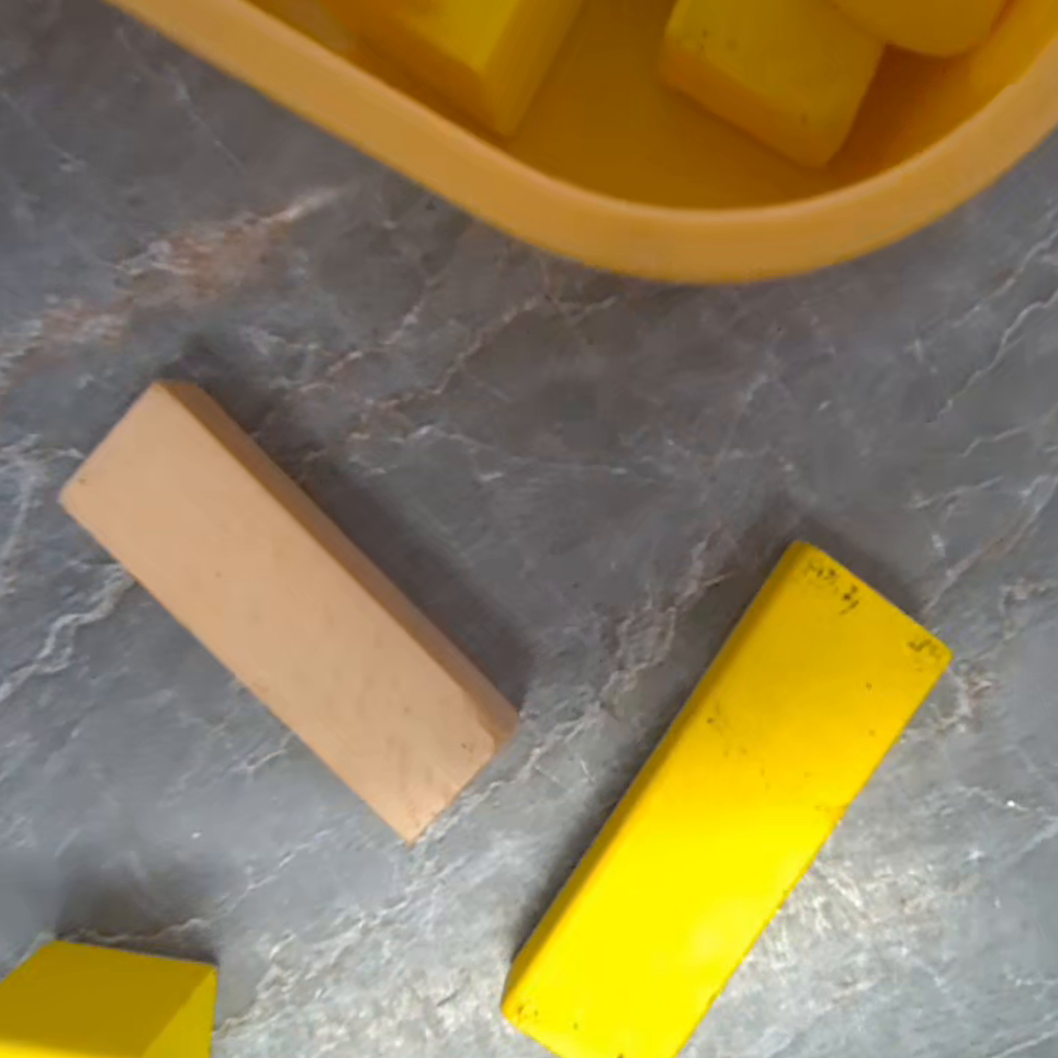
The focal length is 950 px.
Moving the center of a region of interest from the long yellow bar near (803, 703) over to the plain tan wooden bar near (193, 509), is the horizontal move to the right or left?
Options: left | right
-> left
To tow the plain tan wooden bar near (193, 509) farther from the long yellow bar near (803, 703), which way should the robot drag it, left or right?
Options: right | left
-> left
